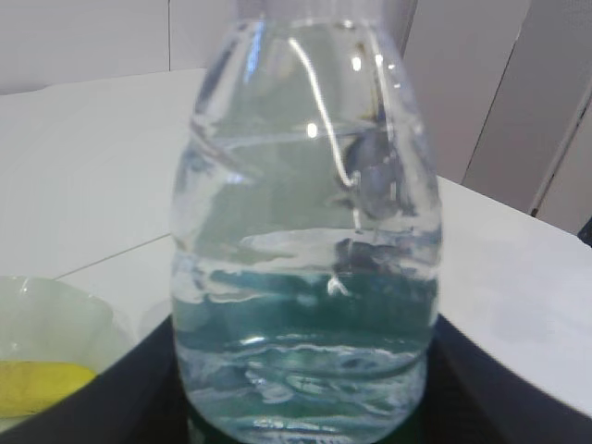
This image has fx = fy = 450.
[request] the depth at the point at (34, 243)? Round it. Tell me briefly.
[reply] That's 55 centimetres.
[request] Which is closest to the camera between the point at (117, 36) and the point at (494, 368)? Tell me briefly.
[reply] It's the point at (494, 368).
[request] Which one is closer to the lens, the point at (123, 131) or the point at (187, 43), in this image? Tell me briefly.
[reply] Pretty sure it's the point at (123, 131).
